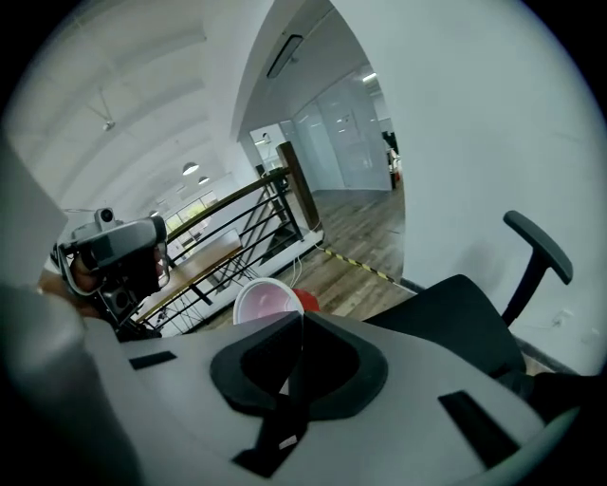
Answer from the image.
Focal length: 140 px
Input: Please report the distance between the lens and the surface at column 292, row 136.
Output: 3.60 m.
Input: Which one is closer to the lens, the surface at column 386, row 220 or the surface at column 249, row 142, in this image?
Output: The surface at column 386, row 220.
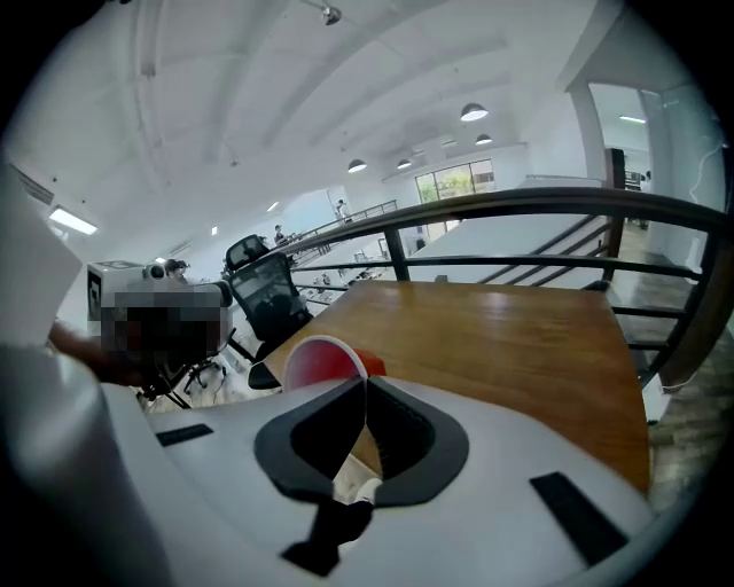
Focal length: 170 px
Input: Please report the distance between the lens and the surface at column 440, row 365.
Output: 0.36 m.
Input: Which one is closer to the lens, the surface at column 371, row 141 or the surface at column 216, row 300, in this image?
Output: The surface at column 216, row 300.
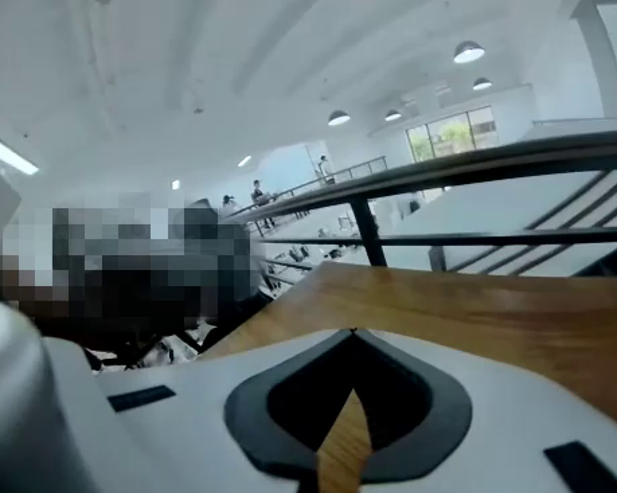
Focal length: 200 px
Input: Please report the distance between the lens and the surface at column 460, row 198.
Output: 1.61 m.
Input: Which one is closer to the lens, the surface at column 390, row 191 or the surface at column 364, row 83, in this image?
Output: The surface at column 390, row 191.
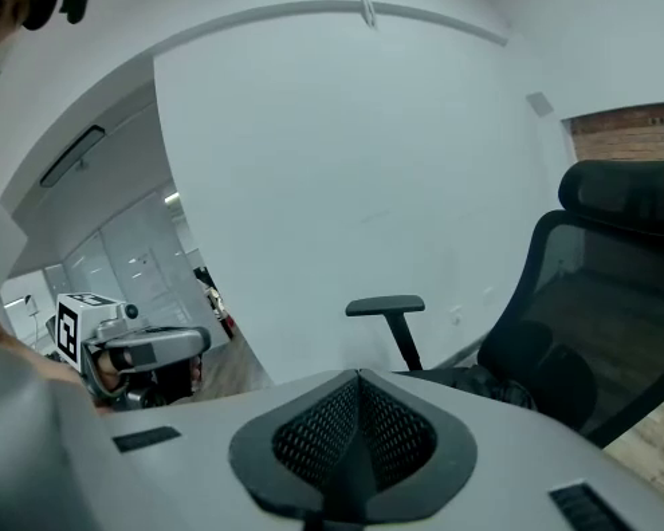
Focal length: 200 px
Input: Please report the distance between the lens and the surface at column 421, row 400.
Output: 0.07 m.
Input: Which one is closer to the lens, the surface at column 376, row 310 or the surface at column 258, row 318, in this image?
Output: The surface at column 376, row 310.
